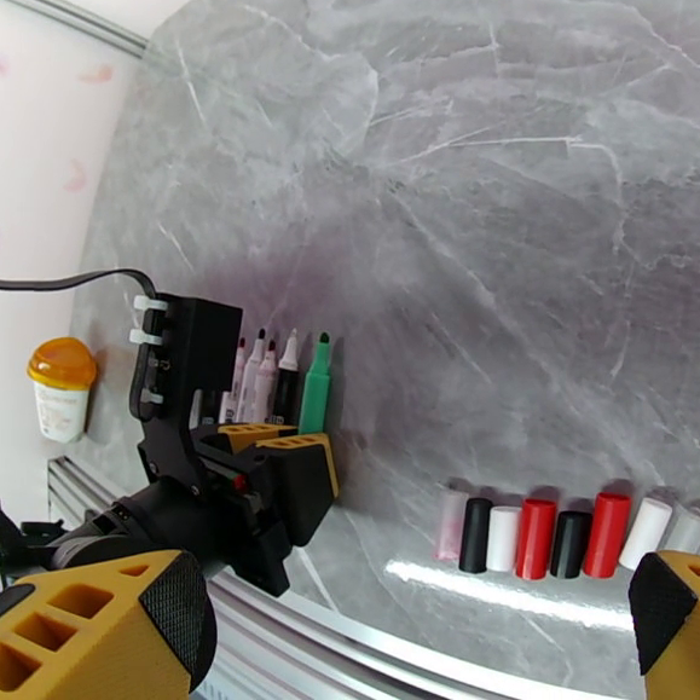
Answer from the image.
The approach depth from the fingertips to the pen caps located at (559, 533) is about 95 mm.
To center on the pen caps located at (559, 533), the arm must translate right.
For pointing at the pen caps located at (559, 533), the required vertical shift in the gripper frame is down.
